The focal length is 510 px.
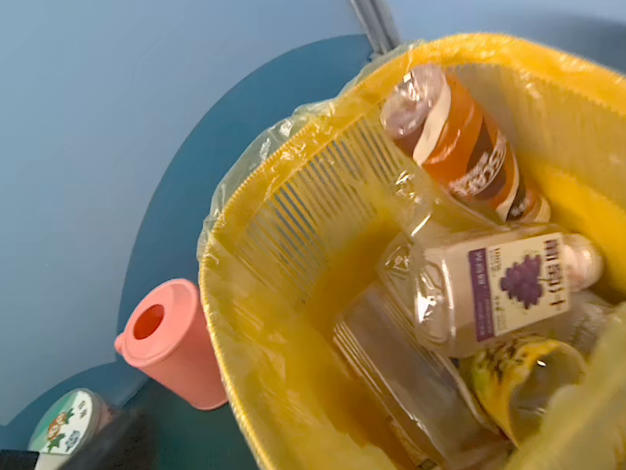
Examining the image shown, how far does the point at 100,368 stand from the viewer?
2.474 ft

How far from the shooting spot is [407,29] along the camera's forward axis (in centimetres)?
66.6

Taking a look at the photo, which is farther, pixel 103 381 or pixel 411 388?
pixel 103 381

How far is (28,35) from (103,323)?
0.347 metres

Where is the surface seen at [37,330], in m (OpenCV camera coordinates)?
(-0.318, 0.096, 0.683)

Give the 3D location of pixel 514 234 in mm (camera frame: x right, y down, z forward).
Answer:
(140, -1, 340)

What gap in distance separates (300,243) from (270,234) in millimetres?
26

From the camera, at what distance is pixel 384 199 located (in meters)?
0.393

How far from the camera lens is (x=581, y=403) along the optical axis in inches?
7.01

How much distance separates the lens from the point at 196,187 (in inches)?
27.20

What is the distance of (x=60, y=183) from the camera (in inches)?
24.01

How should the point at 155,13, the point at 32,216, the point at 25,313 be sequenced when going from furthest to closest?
1. the point at 25,313
2. the point at 32,216
3. the point at 155,13

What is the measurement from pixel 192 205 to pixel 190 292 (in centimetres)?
14.1

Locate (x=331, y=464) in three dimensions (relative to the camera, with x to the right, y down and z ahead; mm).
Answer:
(10, 87, 235)

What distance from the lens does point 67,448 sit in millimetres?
610

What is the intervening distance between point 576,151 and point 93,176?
1.720 feet

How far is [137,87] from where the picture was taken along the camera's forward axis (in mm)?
594

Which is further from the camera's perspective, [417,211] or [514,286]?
[417,211]

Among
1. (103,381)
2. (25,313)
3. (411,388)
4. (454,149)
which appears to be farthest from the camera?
(103,381)

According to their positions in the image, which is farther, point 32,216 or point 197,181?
point 197,181

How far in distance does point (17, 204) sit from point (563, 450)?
59.0cm

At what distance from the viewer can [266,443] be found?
0.782 ft

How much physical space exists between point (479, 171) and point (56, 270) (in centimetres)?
52.4
